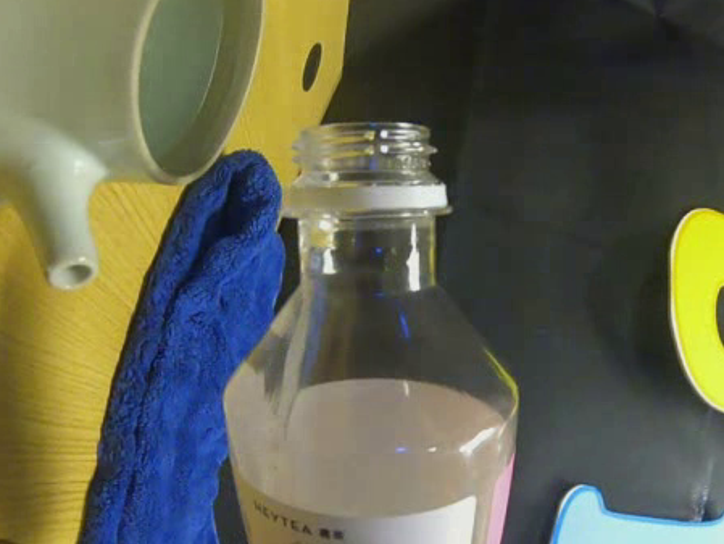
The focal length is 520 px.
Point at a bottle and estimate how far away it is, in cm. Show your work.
Pixel: (373, 396)
Edges: (228, 432), (515, 432)
Span in the image = 515 - 228 = 287 px
Real span: about 4.9 cm
Depth = focal length * real span / span in the image = 520 * 4.9 / 287 = 8.9 cm
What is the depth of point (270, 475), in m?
0.080
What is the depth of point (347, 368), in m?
0.084
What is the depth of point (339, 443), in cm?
7.8
